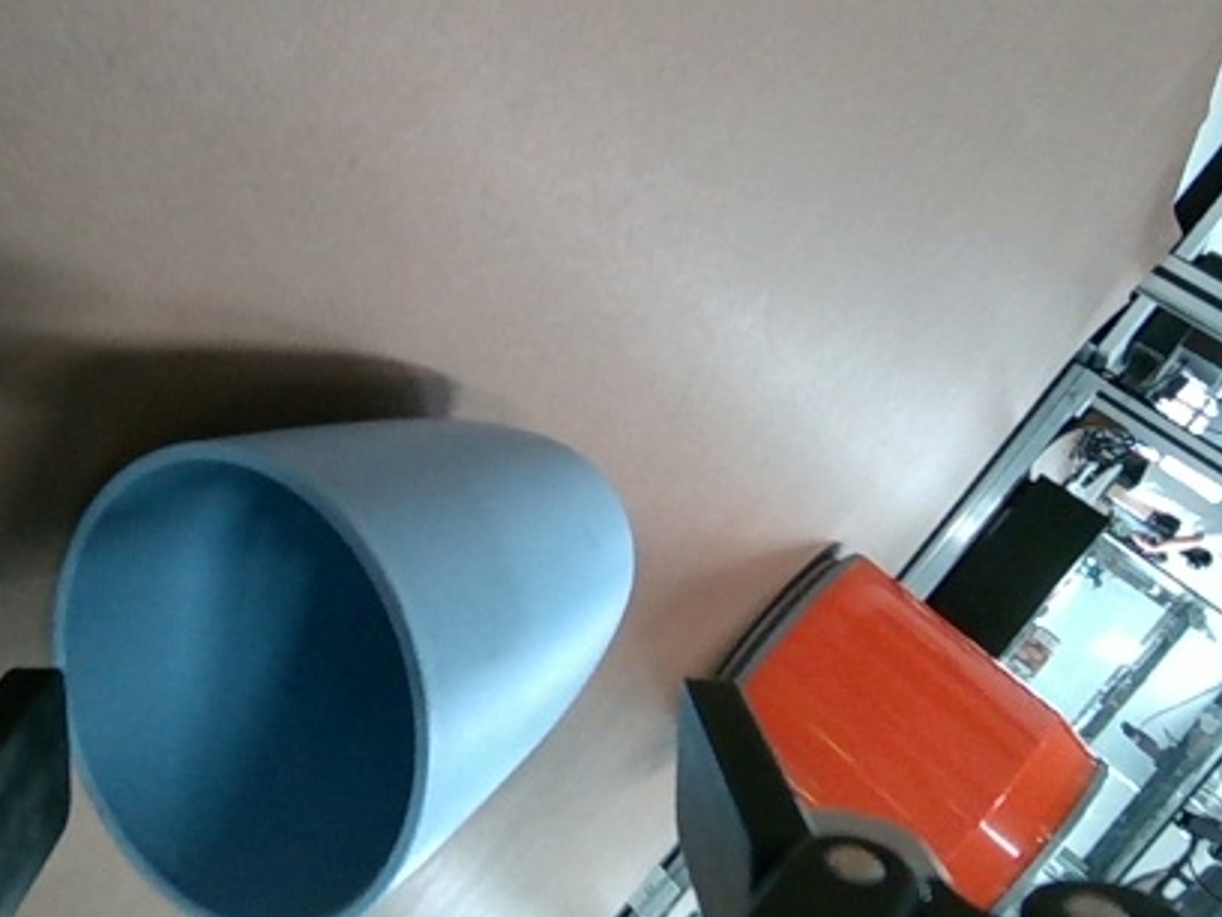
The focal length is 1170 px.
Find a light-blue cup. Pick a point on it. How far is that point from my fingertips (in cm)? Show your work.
Where the fingertips would meet: pixel (373, 754), depth: about 16.4 cm
Light-blue cup: pixel (327, 630), depth: about 23.6 cm
Ahead = object depth - fingertip depth = 23.6 - 16.4 = 7.2 cm
Right of the fingertips: about -1.4 cm
Down from the fingertips: about 0.2 cm
Total distance = sqrt(ahead^2 + right^2 + down^2) = sqrt(7.2^2 + (-1.4)^2 + 0.2^2) = 7.3 cm
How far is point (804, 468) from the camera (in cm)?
59.5
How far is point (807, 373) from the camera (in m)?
0.49
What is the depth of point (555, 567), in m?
0.21
